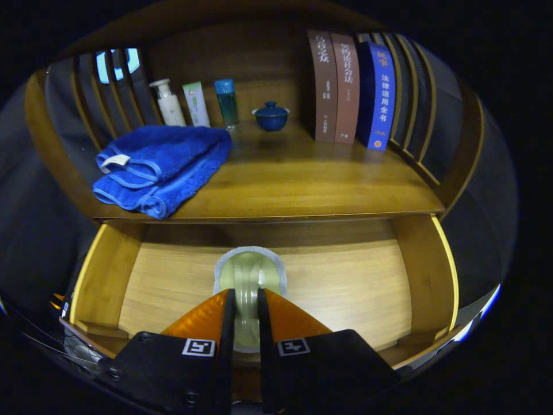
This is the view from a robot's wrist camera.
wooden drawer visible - yes
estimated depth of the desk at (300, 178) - 24 cm
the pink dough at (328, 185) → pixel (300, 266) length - not in the image
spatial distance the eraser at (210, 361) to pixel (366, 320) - not in frame
